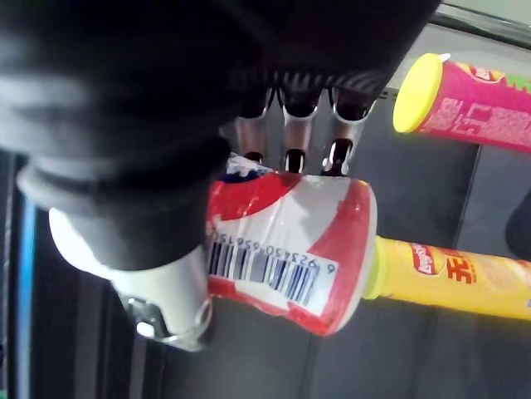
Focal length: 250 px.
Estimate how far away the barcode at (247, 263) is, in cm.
9.2
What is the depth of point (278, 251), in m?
0.092
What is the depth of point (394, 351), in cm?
47.9
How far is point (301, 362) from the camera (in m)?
0.501
